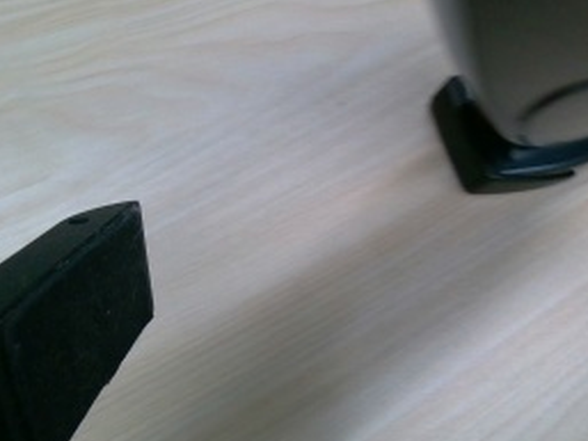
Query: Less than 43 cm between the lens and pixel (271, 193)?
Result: yes
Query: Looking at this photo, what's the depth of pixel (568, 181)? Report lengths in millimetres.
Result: 196
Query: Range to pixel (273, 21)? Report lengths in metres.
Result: 0.200
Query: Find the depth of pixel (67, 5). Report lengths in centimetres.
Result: 19.2
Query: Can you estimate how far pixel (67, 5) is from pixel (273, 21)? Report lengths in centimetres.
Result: 7.4
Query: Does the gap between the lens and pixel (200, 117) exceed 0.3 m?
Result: no
